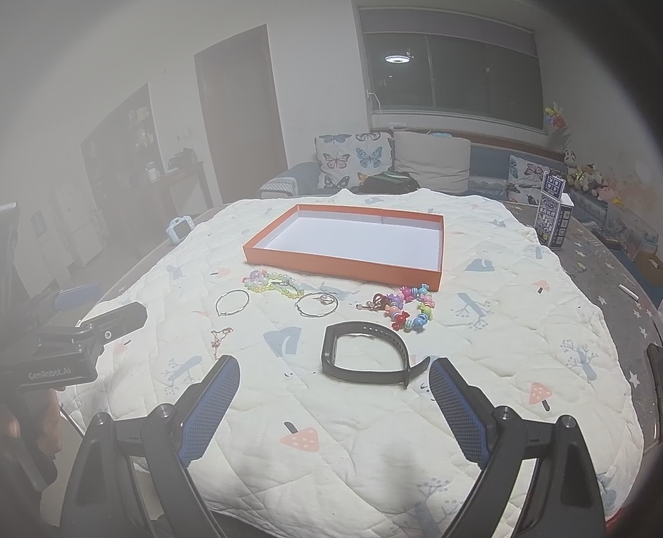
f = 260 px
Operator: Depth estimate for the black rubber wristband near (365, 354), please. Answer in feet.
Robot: 0.8 ft
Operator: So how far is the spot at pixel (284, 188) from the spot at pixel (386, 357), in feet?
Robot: 4.9 ft
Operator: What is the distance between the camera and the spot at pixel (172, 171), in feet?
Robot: 6.6 ft
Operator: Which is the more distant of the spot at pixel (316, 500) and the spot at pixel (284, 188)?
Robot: The spot at pixel (284, 188)
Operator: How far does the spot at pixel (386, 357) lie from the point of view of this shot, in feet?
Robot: 0.8 ft
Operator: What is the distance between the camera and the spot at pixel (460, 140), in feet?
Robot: 5.1 ft
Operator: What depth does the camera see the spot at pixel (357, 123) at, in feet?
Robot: 6.1 ft
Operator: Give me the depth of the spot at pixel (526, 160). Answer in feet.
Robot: 4.8 ft
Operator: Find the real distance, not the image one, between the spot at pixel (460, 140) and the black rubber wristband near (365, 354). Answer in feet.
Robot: 6.6 ft
